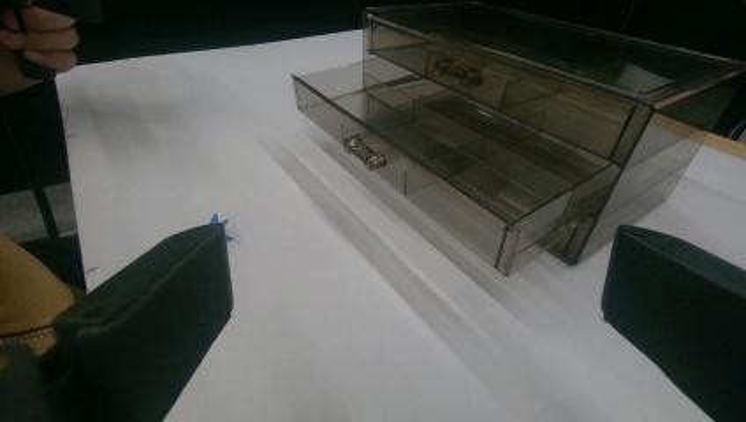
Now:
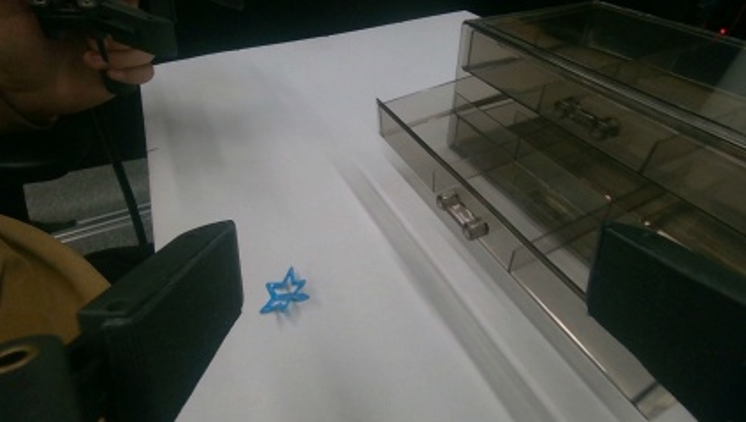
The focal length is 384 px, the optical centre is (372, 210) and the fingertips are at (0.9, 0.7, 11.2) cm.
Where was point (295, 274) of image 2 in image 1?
[219, 219]
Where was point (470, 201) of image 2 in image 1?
[371, 140]
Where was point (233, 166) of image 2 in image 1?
[162, 146]
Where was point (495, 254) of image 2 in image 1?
[392, 182]
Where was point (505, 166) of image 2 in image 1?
[406, 126]
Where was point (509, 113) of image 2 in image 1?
[415, 91]
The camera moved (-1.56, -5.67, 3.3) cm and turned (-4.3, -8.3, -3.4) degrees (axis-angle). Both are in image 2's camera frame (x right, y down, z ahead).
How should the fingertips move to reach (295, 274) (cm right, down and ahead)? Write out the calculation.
Same point in image 1: (219, 219)
Lens distortion: small
With the camera's turn undone = (219, 219) rotated by (4.3, 8.3, 3.4) degrees = (281, 183)
Parallax in y = 183 − 274 = -91 px
Pixels from centre = 183 − 210 = -27 px
Depth = (focal length × move down − pixels from centre × move ahead) ÷ parallax = (384 × (-5.67) − (-27) × 3.3) ÷ (-91) = (-2177.28 − (-89.1)) ÷ (-91) = -2088.18 ÷ (-91) = 22.9 cm
Right of the camera = (x − centre x) × depth ÷ focal length = (295 − 372) × 22.9 ÷ 384 = -4.6 cm
Down from the camera = (y − centre y) × depth ÷ focal length = (274 − 210) × 22.9 ÷ 384 = 3.8 cm
Offset = (right, down, depth) − fingertips = (-4.6, 3.8, 22.9) − (0.9, 0.7, 11.2) = (-5.5, 3.1, 11.7) cm
Would the fingertips close on that exact spot? no
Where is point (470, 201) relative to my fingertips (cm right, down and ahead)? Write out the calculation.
Same point in image 1: (371, 140)
Lens distortion: small
With the camera's turn undone = (371, 140) rotated by (4.3, 8.3, 3.4) degrees = (433, 111)
Parallax in y = 111 − 201 = -90 px
Pixels from centre = 111 − 210 = -99 px
Depth = (focal length × move down − pixels from centre × move ahead) ÷ parallax = (384 × (-5.67) − (-99) × 3.3) ÷ (-90) = (-2177.28 − (-326.7)) ÷ (-90) = -1850.58 ÷ (-90) = 20.6 cm
Right of the camera = (x − centre x) × depth ÷ focal length = (470 − 372) × 20.6 ÷ 384 = 5.3 cm
Down from the camera = (y − centre y) × depth ÷ focal length = (201 − 210) × 20.6 ÷ 384 = -0.5 cm
Offset = (right, down, depth) − fingertips = (5.3, -0.5, 20.6) − (0.9, 0.7, 11.2) = (4.4, -1.2, 9.4) cm
Would the fingertips close on that exact spot? no
